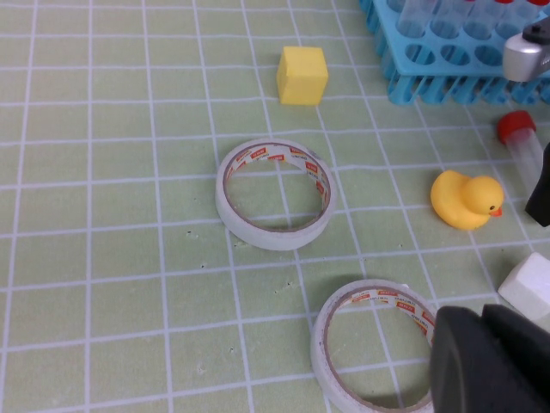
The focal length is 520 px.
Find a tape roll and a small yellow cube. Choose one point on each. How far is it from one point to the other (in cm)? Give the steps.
Tape roll: at (278, 150), depth ≈ 44.7 cm
Small yellow cube: at (302, 73), depth ≈ 46.8 cm
Difference in the image plane ≈ 7.4 cm
Depth difference = 46.8 − 44.7 = 2.1 cm
Straight-line distance = √(difference in the image plane² + depth difference²) = √(7.4² + 2.1²) = 7.7 cm
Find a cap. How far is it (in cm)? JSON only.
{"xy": [518, 120], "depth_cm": 49.8}
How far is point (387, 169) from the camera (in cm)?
47.1
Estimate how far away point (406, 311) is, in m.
0.393
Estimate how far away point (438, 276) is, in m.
0.418
